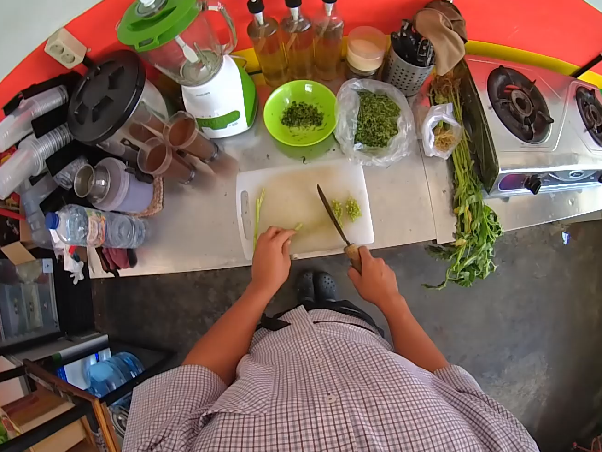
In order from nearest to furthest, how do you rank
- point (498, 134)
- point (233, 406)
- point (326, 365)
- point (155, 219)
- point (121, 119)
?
point (233, 406) → point (326, 365) → point (121, 119) → point (498, 134) → point (155, 219)

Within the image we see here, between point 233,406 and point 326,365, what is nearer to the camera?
point 233,406

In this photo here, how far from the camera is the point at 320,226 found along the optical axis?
2.106 feet

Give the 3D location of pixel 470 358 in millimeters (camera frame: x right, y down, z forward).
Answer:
(952, 744, 1251)

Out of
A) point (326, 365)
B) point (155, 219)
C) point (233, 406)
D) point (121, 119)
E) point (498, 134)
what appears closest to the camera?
point (233, 406)

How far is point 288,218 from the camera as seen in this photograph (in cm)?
64.3

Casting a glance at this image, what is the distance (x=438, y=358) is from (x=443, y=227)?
1.065 feet

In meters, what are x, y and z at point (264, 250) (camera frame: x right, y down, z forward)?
(-0.073, 0.049, 0.559)

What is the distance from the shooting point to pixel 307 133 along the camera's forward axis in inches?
25.76

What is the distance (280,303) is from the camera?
1.385 metres

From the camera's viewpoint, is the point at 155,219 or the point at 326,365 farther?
the point at 155,219

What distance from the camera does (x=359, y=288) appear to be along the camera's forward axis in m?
0.568

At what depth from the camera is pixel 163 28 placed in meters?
0.294

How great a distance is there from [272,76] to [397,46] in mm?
317

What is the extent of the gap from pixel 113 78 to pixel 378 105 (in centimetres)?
59.5

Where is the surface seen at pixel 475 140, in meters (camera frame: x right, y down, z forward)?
(0.449, -0.217, 0.605)

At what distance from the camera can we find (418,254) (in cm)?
130.1

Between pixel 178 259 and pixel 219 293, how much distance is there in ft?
2.634

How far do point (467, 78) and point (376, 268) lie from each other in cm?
53.5

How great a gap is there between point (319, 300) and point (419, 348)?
944 millimetres

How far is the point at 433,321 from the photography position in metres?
1.333

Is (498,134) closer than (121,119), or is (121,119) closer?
(121,119)

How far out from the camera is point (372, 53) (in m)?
0.544
